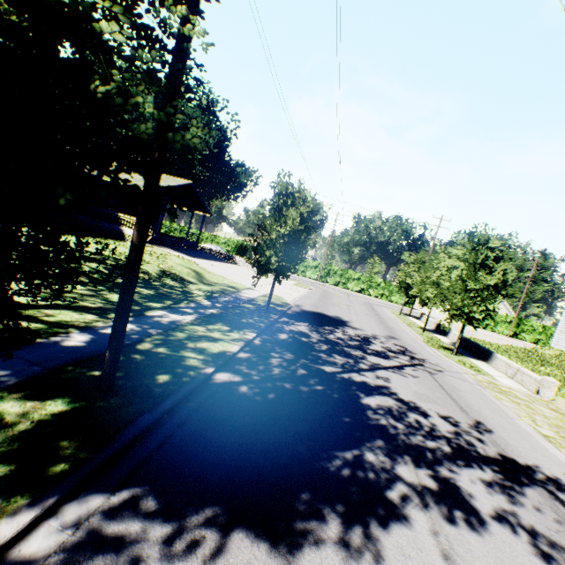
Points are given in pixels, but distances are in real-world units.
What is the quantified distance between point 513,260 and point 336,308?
38.0 ft

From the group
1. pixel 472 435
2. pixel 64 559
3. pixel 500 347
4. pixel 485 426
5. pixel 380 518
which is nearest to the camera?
pixel 64 559

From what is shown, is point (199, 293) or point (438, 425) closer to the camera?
point (438, 425)

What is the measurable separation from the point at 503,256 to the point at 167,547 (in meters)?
18.8

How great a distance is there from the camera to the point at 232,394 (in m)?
5.99

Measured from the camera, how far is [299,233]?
1238cm

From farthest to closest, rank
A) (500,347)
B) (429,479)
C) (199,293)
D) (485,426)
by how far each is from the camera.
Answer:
1. (500,347)
2. (199,293)
3. (485,426)
4. (429,479)

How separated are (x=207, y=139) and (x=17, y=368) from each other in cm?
6893

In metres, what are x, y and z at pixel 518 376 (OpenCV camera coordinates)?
(11.93, 4.75, 14.27)

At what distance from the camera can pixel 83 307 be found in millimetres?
8289

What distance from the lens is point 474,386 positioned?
1157 centimetres

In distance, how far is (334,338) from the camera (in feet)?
42.7

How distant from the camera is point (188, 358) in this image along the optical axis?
677 cm

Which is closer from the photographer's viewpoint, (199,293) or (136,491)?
(136,491)

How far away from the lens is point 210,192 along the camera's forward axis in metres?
77.6

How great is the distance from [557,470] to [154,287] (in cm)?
1435

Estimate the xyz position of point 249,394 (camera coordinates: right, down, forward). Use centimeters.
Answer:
(-72, 244, 617)

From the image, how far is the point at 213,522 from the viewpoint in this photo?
3.22 meters

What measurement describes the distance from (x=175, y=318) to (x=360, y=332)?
10555 mm

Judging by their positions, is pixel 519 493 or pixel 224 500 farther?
pixel 519 493

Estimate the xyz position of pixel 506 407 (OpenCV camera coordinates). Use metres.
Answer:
(7.92, 4.42, 9.99)

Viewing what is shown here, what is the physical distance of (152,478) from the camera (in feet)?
11.7

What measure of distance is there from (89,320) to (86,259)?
5257 millimetres
